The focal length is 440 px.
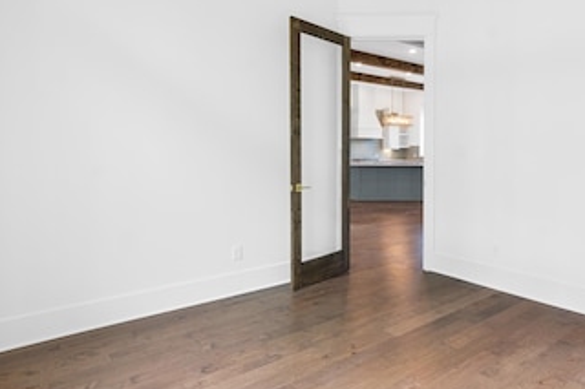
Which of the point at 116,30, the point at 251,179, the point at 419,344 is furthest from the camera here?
the point at 251,179

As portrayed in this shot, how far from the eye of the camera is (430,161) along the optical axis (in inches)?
153

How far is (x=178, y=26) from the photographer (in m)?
3.34

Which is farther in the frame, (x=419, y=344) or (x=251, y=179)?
(x=251, y=179)

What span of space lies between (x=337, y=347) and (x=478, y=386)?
2.77 feet

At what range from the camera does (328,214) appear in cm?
422

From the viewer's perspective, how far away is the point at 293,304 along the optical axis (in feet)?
11.4

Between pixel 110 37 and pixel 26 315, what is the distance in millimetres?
1752

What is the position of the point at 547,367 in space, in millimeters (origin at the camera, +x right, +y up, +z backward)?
(1378, -935, -2244)

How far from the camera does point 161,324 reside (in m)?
3.29

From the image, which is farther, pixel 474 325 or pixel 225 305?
pixel 225 305

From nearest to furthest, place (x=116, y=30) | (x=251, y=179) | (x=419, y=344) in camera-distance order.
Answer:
(x=419, y=344), (x=116, y=30), (x=251, y=179)

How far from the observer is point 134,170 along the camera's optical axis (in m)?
3.33

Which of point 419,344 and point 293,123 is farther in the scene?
point 293,123

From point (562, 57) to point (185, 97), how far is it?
279cm

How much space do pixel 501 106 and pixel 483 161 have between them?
0.49m

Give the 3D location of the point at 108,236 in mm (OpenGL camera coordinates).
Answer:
(-1131, -243, -3285)

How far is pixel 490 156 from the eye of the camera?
134 inches

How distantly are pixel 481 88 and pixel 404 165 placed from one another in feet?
16.1

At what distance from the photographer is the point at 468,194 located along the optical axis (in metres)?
3.63

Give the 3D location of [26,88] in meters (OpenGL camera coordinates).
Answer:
(-1.49, 0.65, -2.94)

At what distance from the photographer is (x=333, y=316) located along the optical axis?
3175 millimetres

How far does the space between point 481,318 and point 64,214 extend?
9.05 ft
